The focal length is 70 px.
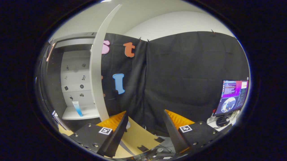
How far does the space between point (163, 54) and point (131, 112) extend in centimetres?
102.9

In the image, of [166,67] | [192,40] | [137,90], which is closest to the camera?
[192,40]

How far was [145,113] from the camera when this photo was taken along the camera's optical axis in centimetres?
105.0

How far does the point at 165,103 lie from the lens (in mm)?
781

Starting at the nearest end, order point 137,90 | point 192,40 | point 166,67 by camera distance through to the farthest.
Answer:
point 192,40 → point 166,67 → point 137,90

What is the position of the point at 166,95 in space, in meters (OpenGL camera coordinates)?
(0.231, -0.149, -0.783)

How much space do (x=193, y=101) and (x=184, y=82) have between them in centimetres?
21.8

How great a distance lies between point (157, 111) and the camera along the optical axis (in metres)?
0.87

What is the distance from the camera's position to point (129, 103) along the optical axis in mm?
1015

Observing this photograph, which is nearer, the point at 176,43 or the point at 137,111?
the point at 176,43

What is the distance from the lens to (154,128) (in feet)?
3.11

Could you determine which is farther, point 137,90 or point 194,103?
point 137,90

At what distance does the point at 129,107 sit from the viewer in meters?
1.02

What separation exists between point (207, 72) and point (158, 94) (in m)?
0.61

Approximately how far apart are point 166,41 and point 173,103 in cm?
81.2

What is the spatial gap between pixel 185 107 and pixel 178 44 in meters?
0.73

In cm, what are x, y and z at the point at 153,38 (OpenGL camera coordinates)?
(12.8, 80.1, -92.2)

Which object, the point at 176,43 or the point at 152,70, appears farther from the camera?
the point at 152,70

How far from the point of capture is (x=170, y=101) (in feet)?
2.45

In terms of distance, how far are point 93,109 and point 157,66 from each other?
849 millimetres

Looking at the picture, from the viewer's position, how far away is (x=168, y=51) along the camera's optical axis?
71.2 cm

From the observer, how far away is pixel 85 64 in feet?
1.70

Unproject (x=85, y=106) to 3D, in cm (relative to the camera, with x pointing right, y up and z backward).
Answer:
(-56.7, -24.8, -48.5)
